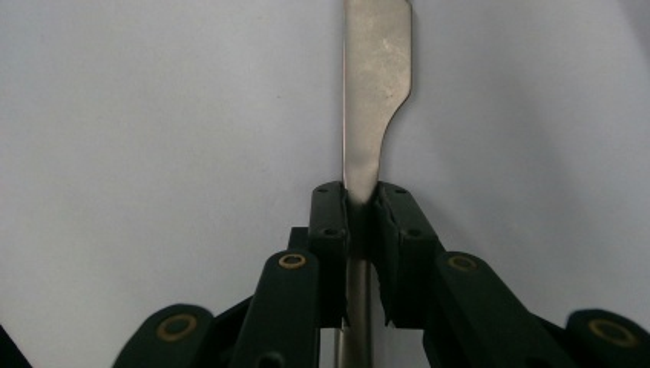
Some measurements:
1. What depth does the camera see point <357, 161> at?
8.7 centimetres
2. What depth does the camera see point <574, 299> at?
10.8 centimetres
3. What depth does the camera see point <163, 91> at?
10.3 centimetres
4. What depth does the camera see point <436, 241> at?
7.1 centimetres
5. What depth does the camera see point <414, 55> at?
9.2 centimetres
6. What depth does the camera see point <566, 97> at?
10.1 centimetres
